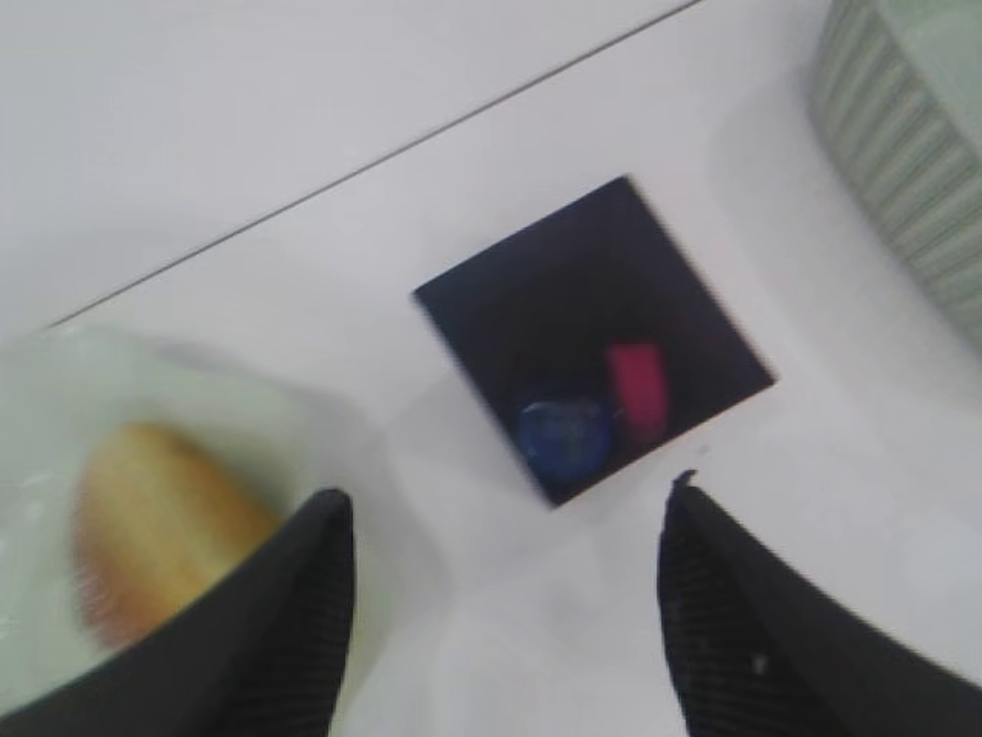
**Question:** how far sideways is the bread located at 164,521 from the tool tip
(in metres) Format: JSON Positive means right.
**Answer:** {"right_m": -0.108}

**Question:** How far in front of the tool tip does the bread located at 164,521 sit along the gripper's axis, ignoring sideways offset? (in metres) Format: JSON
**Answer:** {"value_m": 0.106}

